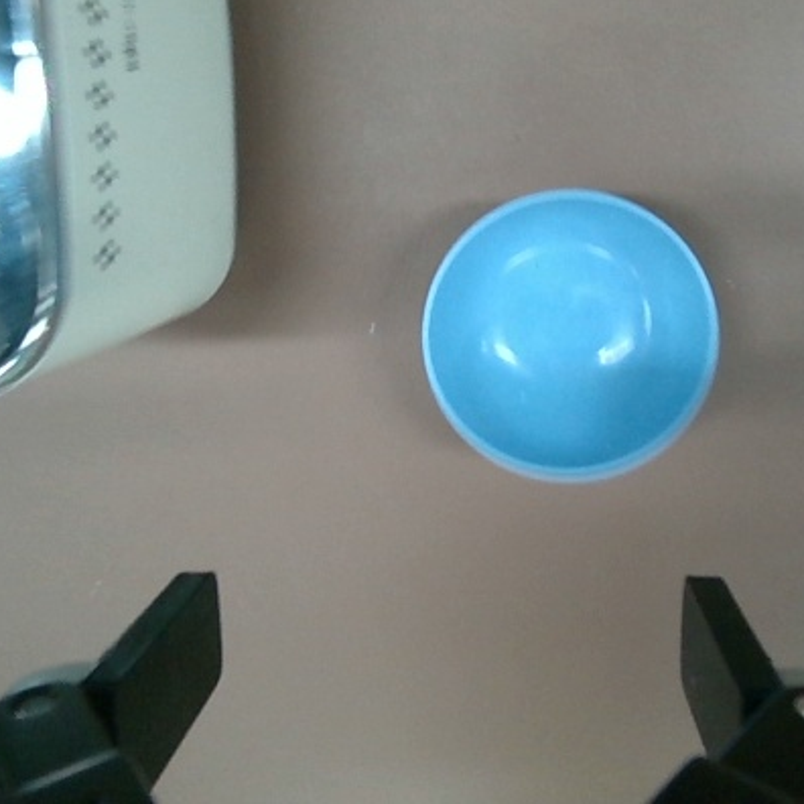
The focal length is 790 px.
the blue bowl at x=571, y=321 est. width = 13.6 cm
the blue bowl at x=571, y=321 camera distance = 39.4 cm
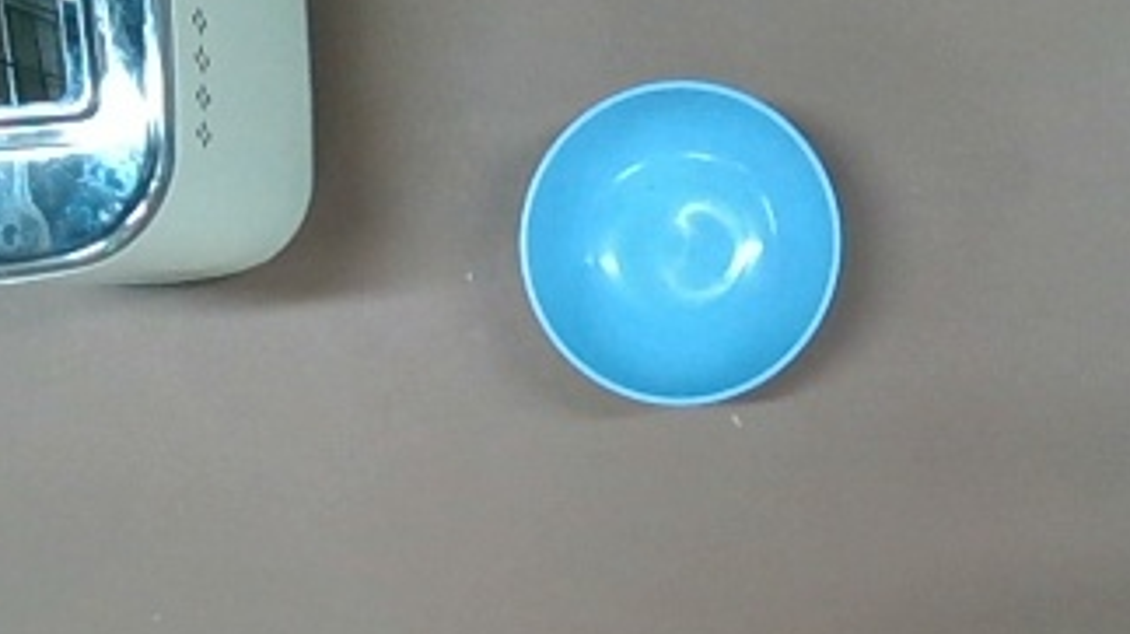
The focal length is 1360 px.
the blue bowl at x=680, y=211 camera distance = 60.4 cm
